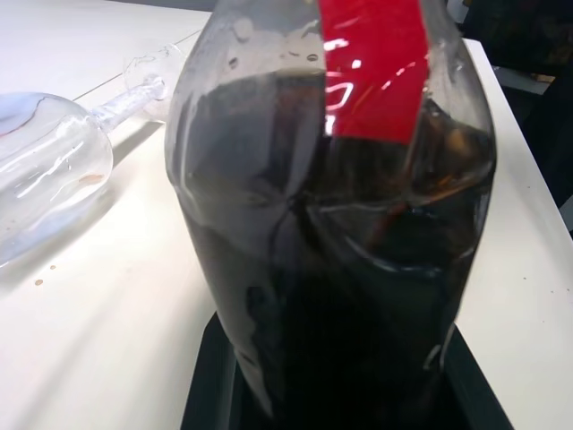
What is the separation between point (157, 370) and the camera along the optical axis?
141 mm

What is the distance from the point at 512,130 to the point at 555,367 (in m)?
0.21

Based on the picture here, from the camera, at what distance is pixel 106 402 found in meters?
0.13

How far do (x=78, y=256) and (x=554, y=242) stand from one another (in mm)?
269

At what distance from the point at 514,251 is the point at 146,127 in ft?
0.88

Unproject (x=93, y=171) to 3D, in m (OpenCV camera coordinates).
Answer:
(-0.111, -0.027, 0.203)

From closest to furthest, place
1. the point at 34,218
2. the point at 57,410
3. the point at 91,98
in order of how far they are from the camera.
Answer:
the point at 57,410
the point at 34,218
the point at 91,98

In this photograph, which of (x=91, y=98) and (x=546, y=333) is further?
(x=91, y=98)

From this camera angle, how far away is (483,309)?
17.0 cm

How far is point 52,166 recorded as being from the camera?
185 millimetres

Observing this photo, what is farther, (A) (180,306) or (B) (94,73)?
(B) (94,73)

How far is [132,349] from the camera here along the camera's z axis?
14.7 cm

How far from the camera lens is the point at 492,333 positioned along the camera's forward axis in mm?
160

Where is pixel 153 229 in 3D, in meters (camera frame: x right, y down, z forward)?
(-0.074, 0.007, 0.198)

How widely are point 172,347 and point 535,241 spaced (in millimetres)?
210

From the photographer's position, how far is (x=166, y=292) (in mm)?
168

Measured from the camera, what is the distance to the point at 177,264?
18.1 centimetres
